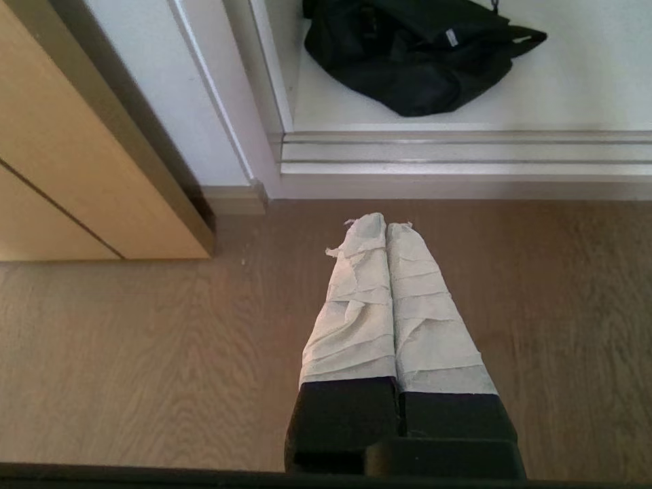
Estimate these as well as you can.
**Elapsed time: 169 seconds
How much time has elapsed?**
169 seconds have elapsed.

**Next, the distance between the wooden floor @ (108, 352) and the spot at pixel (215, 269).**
That's roughly 213 mm.

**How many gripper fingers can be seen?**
There are two gripper fingers.

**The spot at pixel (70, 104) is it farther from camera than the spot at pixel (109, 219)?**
No

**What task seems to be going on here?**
No clear task is under way, as the gripper is closed and just pointing over the floor.

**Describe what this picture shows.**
A gripper with its fingers wrapped in pale tape is held over a brown wood-look floor, with a light wooden piece of furniture or door on the left and a black bag lying on a white surface beyond a sliding-door track.

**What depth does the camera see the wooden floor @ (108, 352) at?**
It's roughly 713 mm from the lens.

